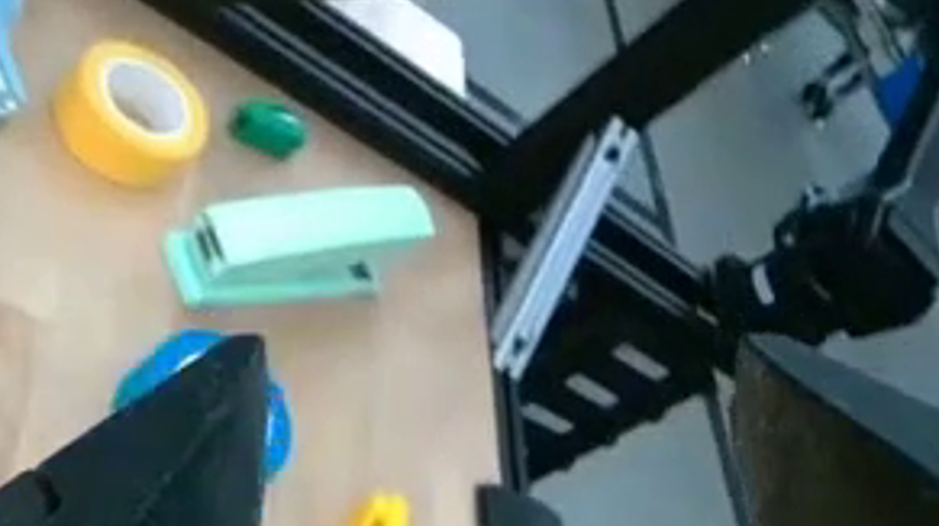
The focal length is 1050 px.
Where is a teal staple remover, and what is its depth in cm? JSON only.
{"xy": [282, 250], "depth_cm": 42.6}
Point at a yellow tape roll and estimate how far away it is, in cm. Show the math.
Position in the image: (124, 108)
Opposite edges: (78, 65), (178, 165)
Apparent size = sqrt((178 - 78)**2 + (165 - 65)**2) = 141 px
Real size ~ 5.8 cm
Depth = focal length * real size / apparent size = 1050 * 5.8 / 141 = 43.2 cm
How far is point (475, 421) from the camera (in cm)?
51.4
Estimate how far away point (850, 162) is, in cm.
412.6
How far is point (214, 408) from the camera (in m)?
0.086
